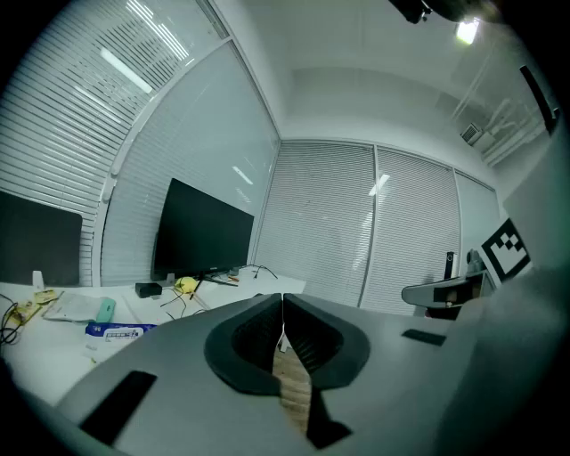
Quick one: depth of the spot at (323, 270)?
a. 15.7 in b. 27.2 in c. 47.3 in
c
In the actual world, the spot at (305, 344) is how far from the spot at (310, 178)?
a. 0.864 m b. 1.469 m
b
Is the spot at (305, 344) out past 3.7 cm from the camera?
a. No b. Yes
b
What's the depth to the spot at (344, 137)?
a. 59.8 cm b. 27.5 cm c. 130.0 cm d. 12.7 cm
c
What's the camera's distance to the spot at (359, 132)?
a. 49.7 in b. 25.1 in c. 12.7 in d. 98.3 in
a
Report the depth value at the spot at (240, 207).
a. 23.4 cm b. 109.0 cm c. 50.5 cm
b
